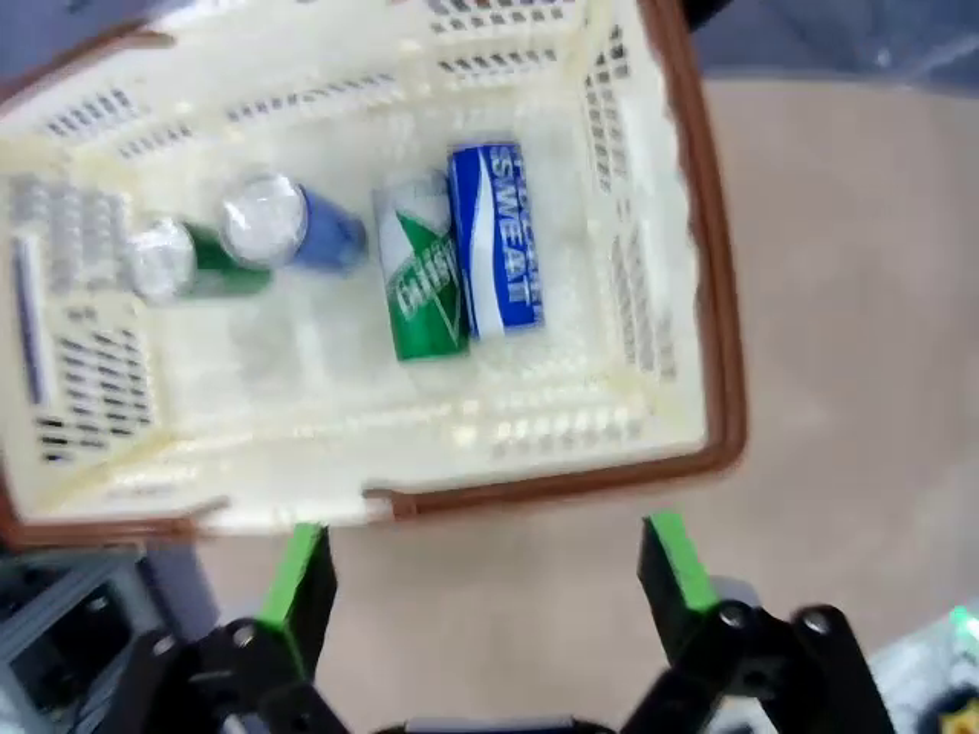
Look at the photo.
1. Need the green can at (421, 268)'s length. Report lengths in centimetres. Number only.
11.9
2. When you look at this photo, can you tell me which of the two, the green can at (421, 268) or the basket at (673, 306), is positioned farther away from the camera that took it?
green can
3. need distance the green can at (421, 268) to the basket at (673, 306)
Report lengths in centimetres. Number only.
17.4
